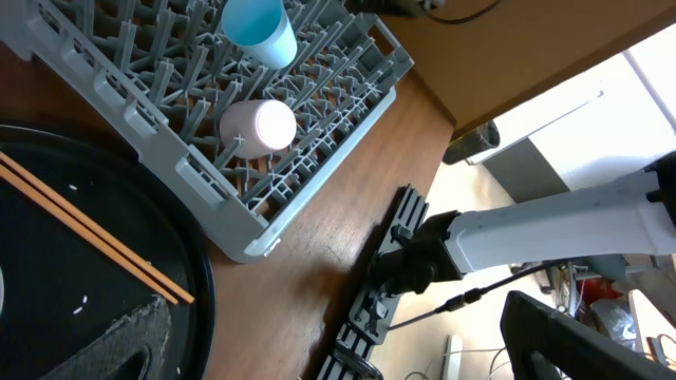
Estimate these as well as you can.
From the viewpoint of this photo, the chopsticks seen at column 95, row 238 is 33.9 cm away.
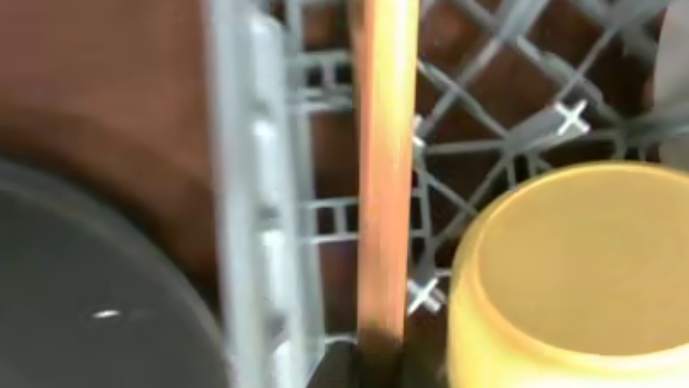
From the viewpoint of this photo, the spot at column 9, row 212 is 28.5 cm away.
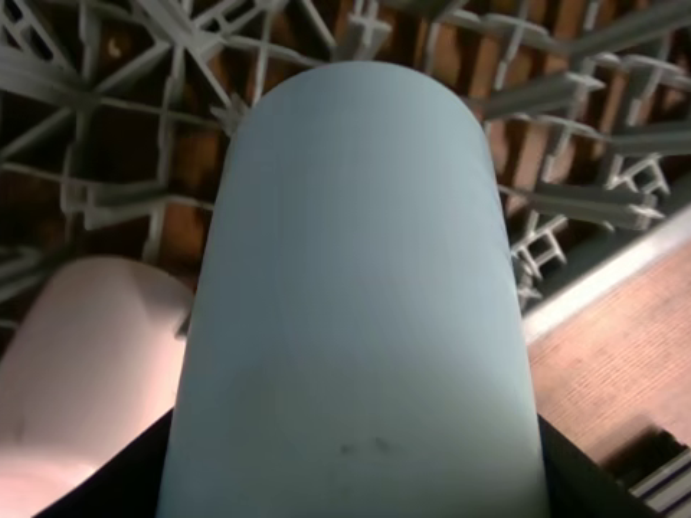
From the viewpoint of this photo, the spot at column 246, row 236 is 8.2 cm away.
